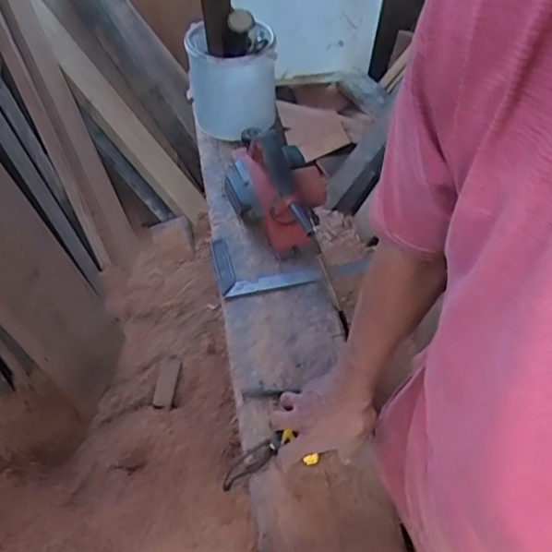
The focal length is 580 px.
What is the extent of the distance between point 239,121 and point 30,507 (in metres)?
0.829

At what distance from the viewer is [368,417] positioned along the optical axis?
67.8 cm

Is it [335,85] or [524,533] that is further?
[335,85]

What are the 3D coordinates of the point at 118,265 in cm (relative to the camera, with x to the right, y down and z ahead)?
(-42.0, -2.8, 155.3)

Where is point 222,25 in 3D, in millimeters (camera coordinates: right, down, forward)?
(-109, -515, 1196)

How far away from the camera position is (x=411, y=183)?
384 millimetres

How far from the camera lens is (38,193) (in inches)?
50.72

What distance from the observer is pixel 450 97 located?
11.16 inches

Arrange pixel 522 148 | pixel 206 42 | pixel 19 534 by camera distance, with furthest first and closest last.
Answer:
pixel 206 42, pixel 19 534, pixel 522 148

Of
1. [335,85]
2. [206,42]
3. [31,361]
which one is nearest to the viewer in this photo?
[31,361]

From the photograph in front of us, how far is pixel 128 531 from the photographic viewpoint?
880 millimetres

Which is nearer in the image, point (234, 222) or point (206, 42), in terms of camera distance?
point (234, 222)

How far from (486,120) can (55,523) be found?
34.47 inches

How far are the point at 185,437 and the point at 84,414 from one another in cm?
22.7

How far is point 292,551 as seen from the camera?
700mm

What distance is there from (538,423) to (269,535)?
0.494 meters

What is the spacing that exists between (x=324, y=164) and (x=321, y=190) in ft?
3.307

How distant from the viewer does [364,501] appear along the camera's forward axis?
73.8 centimetres

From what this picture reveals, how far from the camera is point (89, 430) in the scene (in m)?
1.118

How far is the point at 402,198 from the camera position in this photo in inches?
16.31

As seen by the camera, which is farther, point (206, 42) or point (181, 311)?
point (181, 311)

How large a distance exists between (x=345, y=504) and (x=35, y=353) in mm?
667

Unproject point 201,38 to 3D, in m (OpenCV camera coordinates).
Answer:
(-0.159, -0.507, 1.242)
